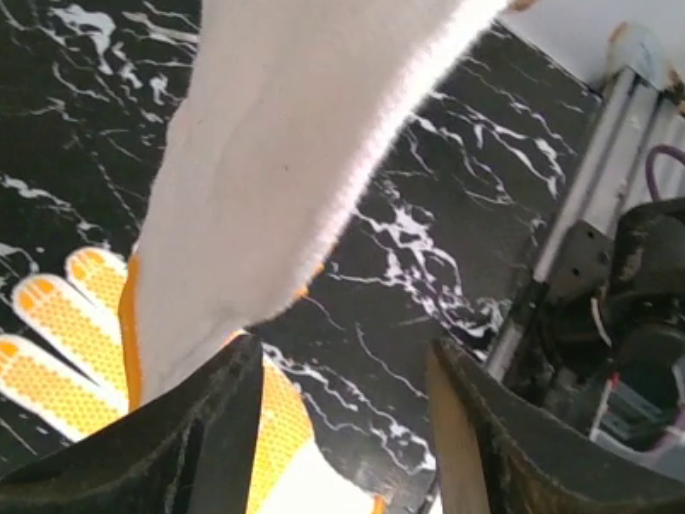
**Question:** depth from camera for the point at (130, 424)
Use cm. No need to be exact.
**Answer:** Around 9 cm.

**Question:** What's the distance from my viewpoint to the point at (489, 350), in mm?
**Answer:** Its depth is about 461 mm.

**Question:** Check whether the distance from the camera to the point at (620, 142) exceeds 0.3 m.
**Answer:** Yes

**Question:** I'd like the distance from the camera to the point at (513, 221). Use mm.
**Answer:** I'd estimate 514 mm.

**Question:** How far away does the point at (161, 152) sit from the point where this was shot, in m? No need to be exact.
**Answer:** It's about 0.43 m away.

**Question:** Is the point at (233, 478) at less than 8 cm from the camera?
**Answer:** No

